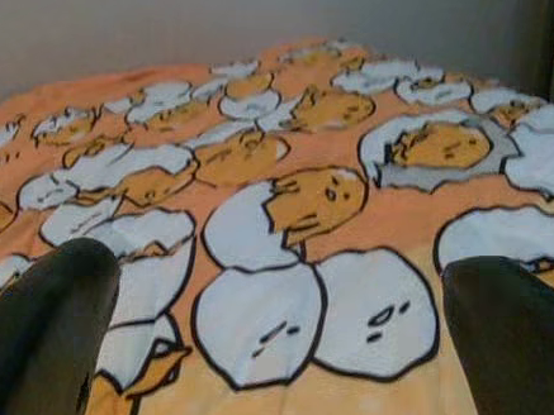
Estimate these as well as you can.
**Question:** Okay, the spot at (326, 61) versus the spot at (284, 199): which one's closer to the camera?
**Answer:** The spot at (284, 199)

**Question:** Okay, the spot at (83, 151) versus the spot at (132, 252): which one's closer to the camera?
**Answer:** The spot at (132, 252)

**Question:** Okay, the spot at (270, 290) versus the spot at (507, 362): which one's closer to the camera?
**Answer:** The spot at (507, 362)

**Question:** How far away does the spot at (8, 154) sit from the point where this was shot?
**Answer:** 82.1 centimetres

